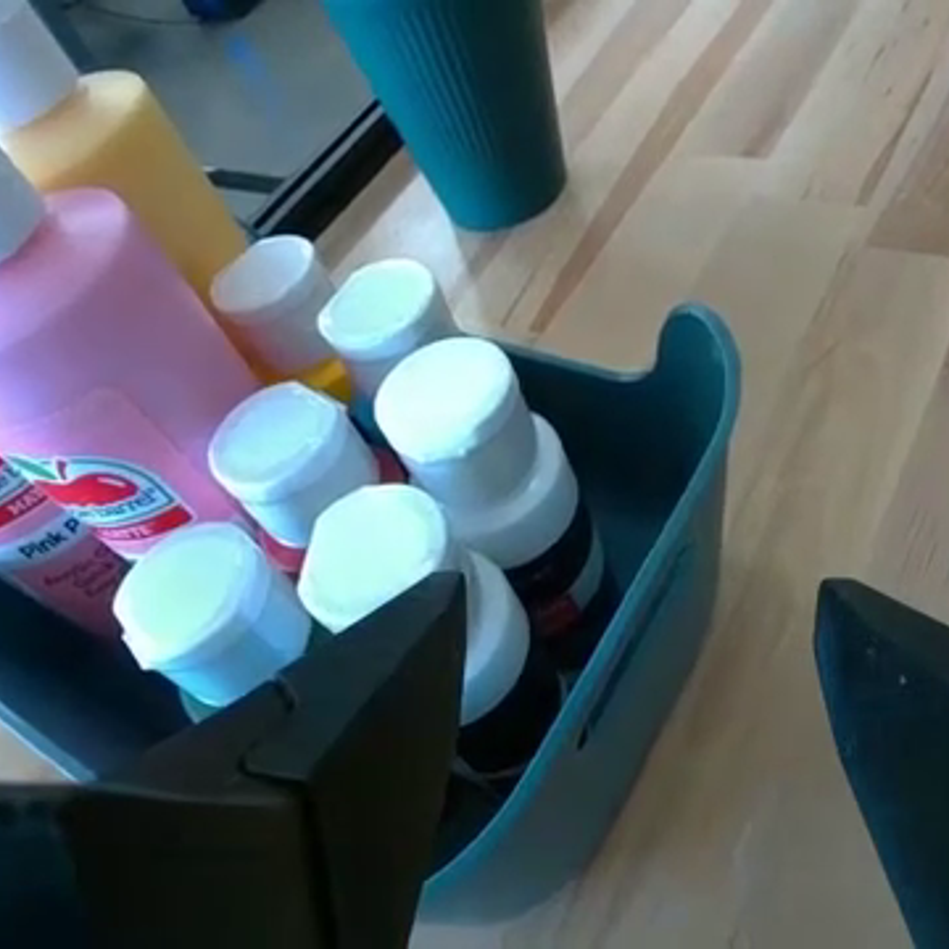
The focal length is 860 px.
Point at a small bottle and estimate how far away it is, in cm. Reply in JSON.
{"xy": [212, 615], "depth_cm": 14.0}
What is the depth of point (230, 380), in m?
0.178
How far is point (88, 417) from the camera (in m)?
0.155
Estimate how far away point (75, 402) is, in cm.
15.1
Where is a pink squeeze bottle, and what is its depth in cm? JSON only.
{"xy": [54, 338], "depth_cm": 14.4}
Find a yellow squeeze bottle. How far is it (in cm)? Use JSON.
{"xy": [83, 130], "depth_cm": 18.1}
